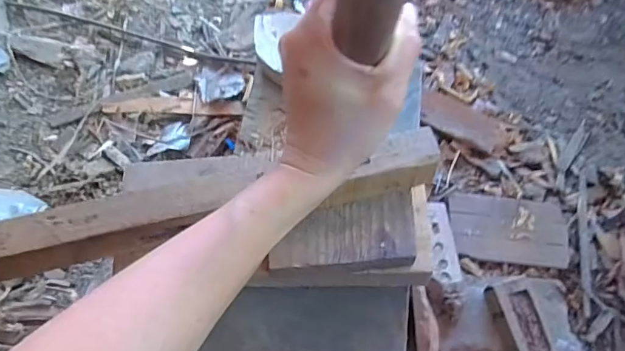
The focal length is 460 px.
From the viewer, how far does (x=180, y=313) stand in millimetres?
234

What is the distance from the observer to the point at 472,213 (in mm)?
636

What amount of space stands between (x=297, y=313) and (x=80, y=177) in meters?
0.413

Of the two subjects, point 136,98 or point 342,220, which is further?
point 136,98

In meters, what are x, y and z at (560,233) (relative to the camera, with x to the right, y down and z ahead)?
(0.343, 0.080, 0.626)

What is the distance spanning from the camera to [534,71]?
2.590 ft

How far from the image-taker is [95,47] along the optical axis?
2.612 ft

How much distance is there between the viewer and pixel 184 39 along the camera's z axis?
0.804 metres

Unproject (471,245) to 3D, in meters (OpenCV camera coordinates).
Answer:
(0.217, 0.096, 0.621)

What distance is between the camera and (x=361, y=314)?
490 mm

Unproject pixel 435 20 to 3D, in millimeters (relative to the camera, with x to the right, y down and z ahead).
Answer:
(222, -279, 826)

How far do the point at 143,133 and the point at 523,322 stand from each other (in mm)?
597

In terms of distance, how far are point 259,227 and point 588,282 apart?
0.541 m

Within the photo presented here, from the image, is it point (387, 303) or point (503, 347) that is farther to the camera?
point (503, 347)

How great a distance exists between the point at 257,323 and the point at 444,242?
0.264 meters

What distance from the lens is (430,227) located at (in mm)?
616

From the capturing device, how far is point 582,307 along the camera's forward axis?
0.592 meters

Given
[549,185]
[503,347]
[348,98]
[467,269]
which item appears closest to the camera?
[348,98]

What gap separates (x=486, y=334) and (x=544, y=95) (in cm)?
42.6

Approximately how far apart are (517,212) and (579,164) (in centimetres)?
15.7

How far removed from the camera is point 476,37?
82.2 centimetres

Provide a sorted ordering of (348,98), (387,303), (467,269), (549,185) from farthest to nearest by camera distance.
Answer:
(549,185), (467,269), (387,303), (348,98)

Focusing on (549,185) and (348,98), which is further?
(549,185)
